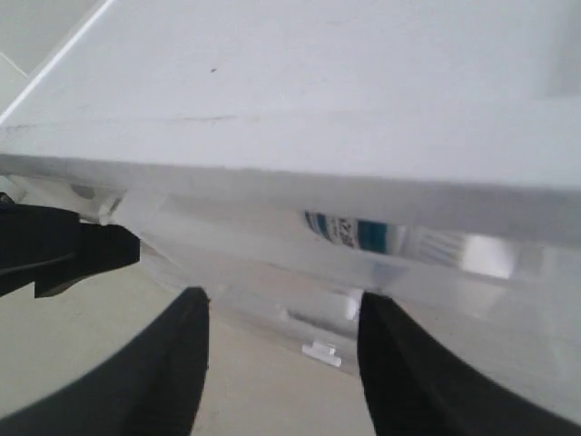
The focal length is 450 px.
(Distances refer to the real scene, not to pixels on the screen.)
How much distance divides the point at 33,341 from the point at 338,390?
0.41 m

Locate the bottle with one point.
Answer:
[356,232]

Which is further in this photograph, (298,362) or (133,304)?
(133,304)

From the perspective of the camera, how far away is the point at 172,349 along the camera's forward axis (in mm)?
85

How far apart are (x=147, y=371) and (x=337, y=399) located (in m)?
0.28

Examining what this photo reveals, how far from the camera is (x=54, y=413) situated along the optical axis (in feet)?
0.21

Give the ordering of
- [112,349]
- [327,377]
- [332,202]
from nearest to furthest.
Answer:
[332,202]
[327,377]
[112,349]

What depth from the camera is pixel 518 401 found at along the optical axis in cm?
6.9

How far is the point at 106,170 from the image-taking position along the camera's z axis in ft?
0.57

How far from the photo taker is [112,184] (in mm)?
188

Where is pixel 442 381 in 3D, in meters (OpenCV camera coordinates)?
(0.025, 0.030, 0.075)

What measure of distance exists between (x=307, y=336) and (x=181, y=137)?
24.5cm

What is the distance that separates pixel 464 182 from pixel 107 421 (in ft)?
0.23

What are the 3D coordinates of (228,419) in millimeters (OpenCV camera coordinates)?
(-48, 172, 351)

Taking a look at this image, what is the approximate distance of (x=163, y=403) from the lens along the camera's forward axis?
0.08m

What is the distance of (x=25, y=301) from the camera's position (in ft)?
2.01

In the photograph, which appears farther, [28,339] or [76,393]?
[28,339]

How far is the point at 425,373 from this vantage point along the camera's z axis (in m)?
0.08
